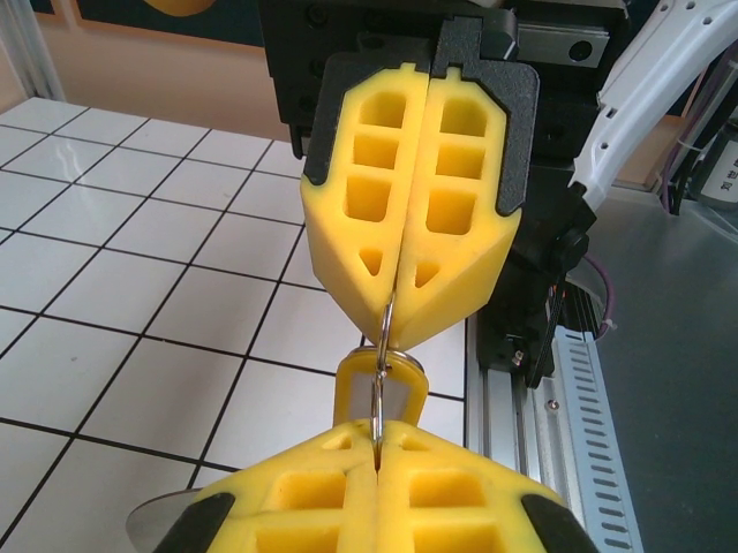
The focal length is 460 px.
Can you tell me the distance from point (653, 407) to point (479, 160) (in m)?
0.419

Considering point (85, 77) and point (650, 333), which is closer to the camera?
point (650, 333)

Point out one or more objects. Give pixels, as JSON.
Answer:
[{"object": "thin greyish metal wire keyring", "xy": [386, 332]}]

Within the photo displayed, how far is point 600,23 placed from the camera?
0.126m

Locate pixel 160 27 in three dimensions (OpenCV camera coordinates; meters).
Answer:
(-0.311, -0.380, 0.681)

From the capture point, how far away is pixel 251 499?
6.3cm

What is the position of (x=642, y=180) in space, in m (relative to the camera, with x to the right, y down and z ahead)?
(0.428, -0.153, 0.702)

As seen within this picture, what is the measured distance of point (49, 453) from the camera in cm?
33.4

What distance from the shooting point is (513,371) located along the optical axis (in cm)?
42.8

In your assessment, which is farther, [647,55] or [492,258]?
[647,55]

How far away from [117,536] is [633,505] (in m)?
0.376

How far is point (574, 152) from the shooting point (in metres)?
0.150

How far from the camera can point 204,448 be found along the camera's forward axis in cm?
34.8

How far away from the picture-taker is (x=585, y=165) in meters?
0.371

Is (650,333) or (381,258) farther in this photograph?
(650,333)

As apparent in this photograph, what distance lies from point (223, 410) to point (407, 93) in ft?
1.085

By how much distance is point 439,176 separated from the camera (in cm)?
10.3

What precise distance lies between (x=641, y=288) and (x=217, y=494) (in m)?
0.582
